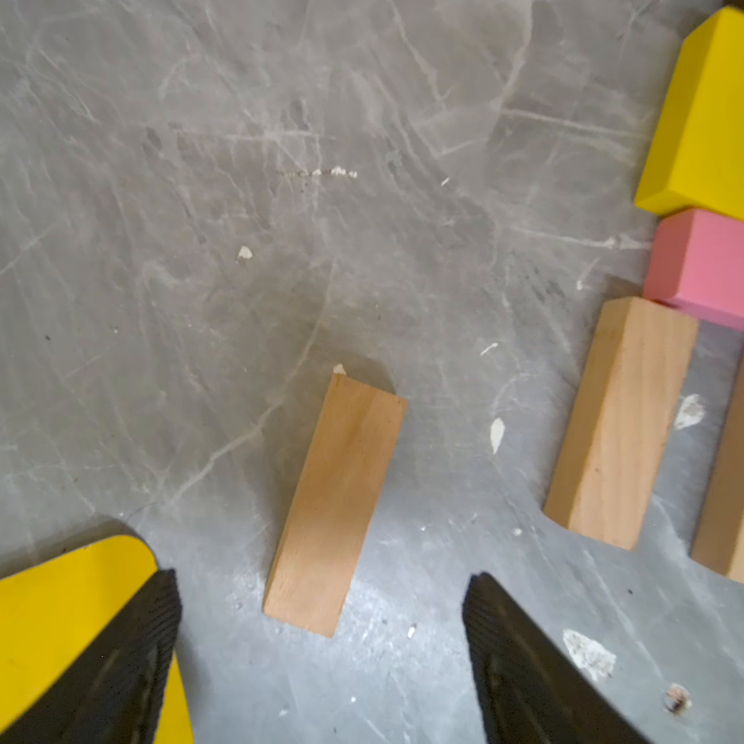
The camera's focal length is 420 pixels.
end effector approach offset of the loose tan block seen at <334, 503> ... 36 millimetres
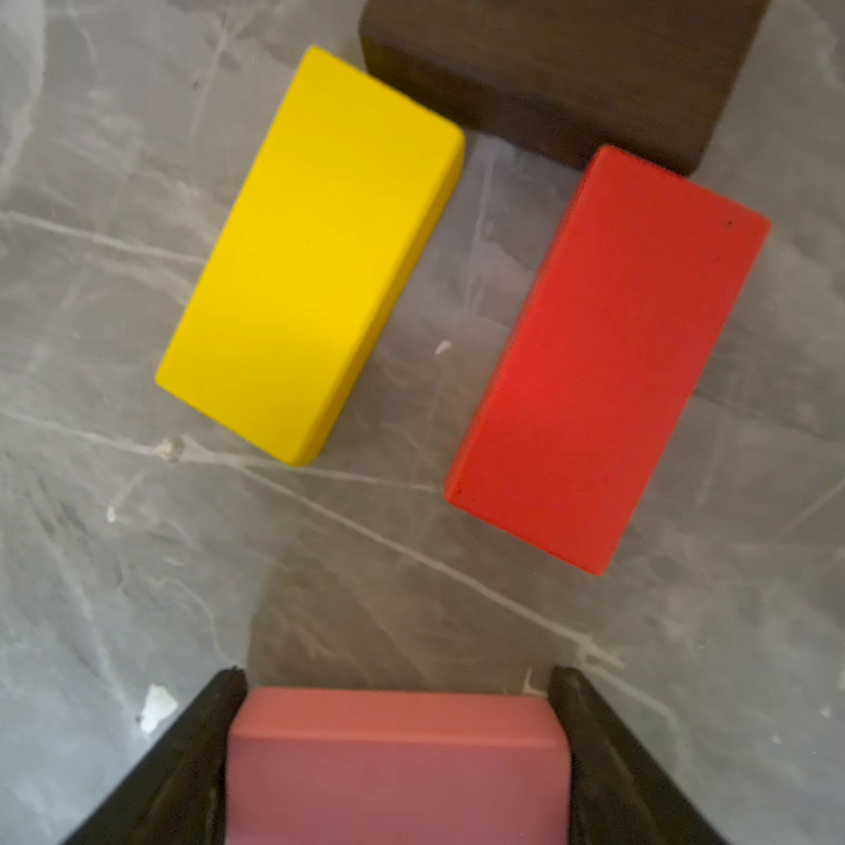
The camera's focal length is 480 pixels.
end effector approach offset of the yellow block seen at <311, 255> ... 13 millimetres
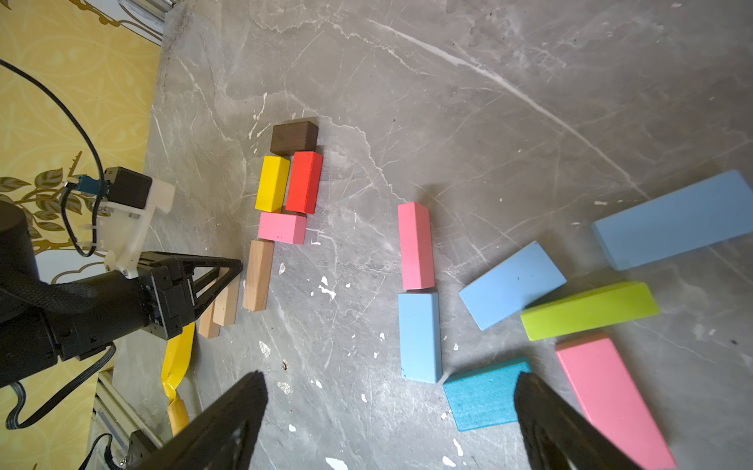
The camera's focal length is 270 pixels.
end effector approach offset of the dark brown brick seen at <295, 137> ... 241 millimetres
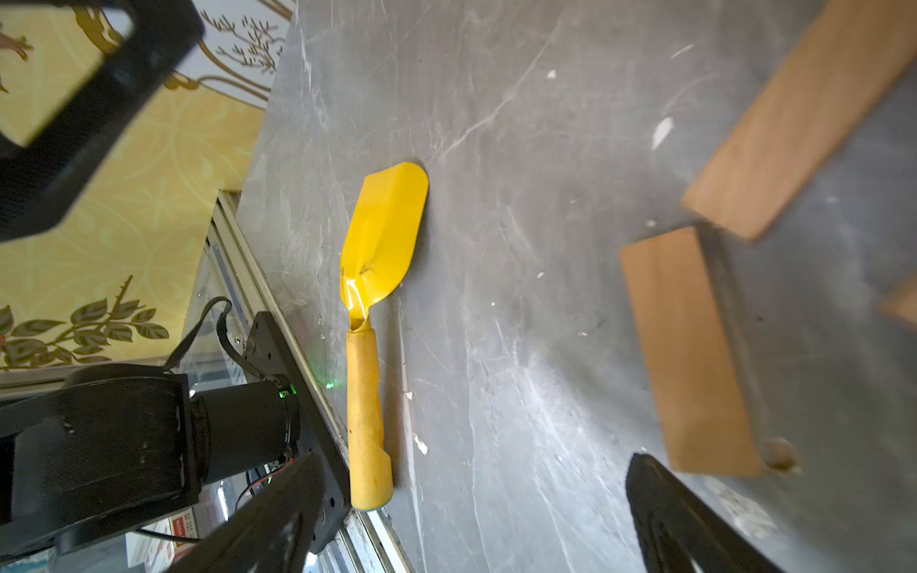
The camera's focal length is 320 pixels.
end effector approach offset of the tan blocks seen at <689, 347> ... 25 millimetres
